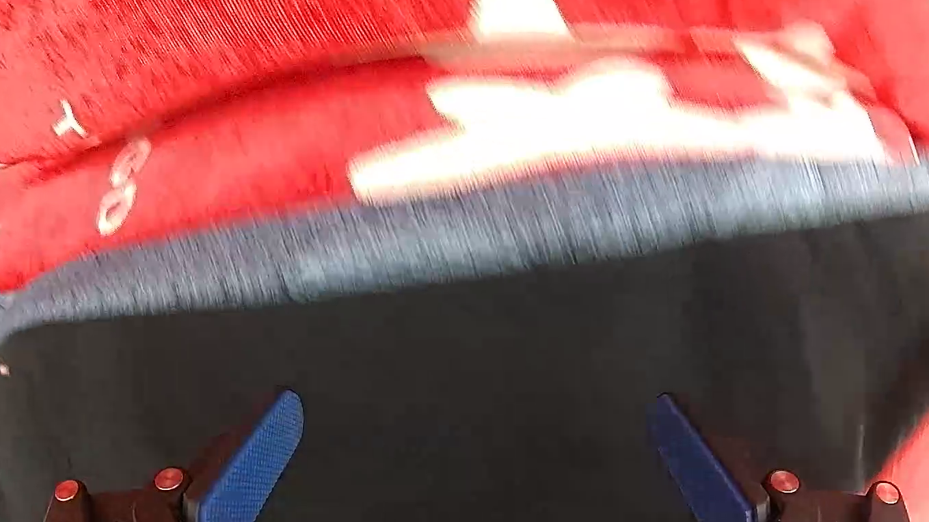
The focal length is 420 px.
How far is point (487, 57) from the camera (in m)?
0.166
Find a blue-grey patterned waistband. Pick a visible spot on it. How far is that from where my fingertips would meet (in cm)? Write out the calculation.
Where the fingertips would meet: at (472, 372), depth ≈ 13.1 cm
Blue-grey patterned waistband: at (616, 210), depth ≈ 15.9 cm
Ahead = object depth - fingertip depth = 15.9 - 13.1 = 2.8 cm
Right of the fingertips ≈ 5.7 cm
Down from the fingertips ≈ -5.5 cm
Straight-line distance = √(ahead² + right² + down²) = √(2.8² + 5.7² + (-5.5)²) = 8.4 cm
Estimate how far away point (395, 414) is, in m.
0.140
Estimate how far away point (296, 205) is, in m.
0.156
